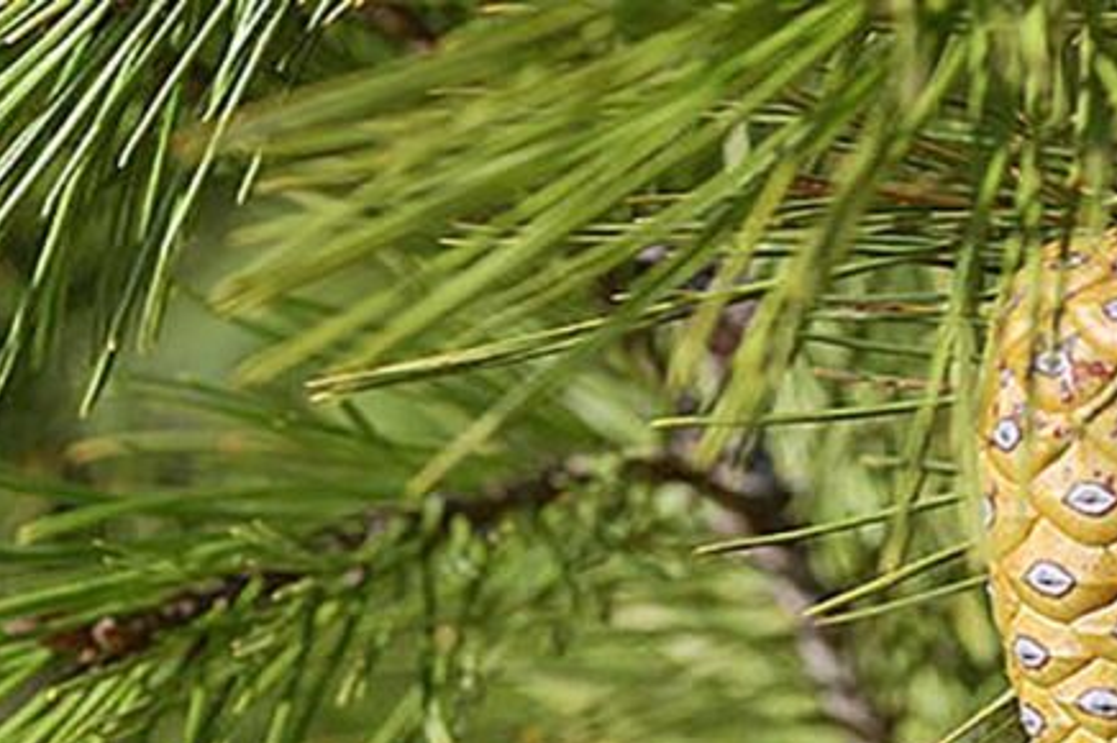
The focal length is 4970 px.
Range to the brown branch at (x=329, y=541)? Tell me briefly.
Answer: Looks like 27.3 in.
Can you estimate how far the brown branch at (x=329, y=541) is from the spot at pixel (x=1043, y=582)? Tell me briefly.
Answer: That's roughly 5.8 in.
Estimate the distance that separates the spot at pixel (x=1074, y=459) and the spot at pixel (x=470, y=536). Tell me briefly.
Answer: They're about 5.9 in apart.
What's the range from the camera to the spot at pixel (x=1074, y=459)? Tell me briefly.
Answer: Depth: 22.4 in.
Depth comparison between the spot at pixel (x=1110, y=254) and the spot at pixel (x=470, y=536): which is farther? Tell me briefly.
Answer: Looks like the spot at pixel (x=470, y=536).
